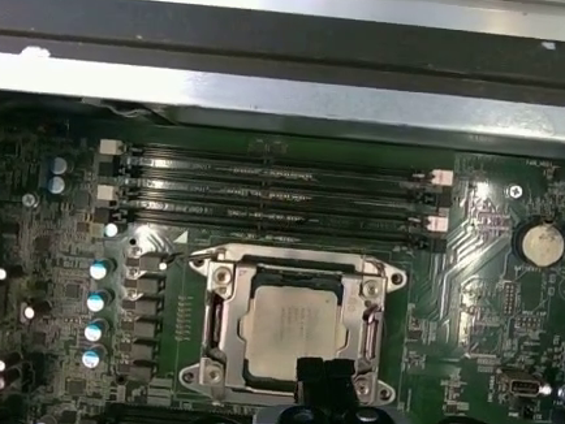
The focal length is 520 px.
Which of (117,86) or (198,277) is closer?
(117,86)

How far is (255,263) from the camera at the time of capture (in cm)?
24.1

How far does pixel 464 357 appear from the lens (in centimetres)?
25.0

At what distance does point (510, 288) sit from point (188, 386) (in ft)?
0.529

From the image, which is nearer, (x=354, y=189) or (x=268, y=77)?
(x=268, y=77)

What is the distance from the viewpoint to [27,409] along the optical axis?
252 mm

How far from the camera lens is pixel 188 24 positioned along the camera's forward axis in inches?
3.64

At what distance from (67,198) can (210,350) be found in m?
0.099

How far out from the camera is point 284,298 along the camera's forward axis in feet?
0.787

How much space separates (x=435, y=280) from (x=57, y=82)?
199 mm

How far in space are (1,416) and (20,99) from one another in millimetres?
154

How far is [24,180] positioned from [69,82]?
172 mm

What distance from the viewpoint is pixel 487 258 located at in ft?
0.809

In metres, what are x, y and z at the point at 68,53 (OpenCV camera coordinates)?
(-0.039, -0.029, 0.094)

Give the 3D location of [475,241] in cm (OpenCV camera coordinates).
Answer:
(9.2, 1.4, 24.6)

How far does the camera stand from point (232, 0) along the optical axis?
26.3 cm

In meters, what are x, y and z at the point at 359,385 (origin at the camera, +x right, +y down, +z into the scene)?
(0.036, 0.081, 0.244)

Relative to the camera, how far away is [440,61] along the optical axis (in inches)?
3.65

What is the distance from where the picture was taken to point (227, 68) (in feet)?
0.308

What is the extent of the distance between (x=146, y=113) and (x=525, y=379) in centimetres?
21.2
